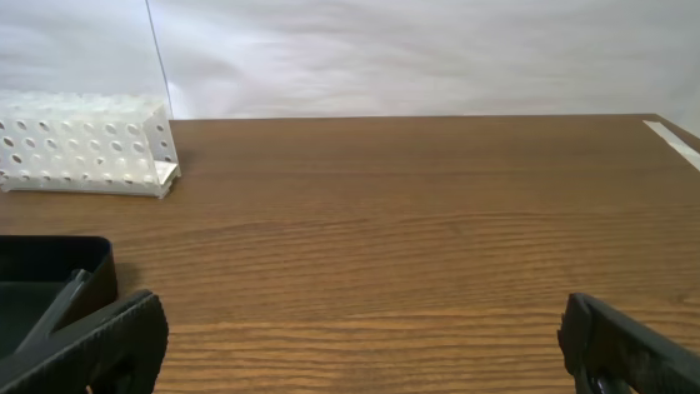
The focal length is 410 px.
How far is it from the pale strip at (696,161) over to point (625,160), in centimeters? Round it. 10
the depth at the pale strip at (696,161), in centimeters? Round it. 52
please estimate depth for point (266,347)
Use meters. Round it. 0.29
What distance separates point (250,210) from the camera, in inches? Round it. 17
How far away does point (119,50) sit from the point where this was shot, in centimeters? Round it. 56
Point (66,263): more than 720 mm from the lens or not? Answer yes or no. No.
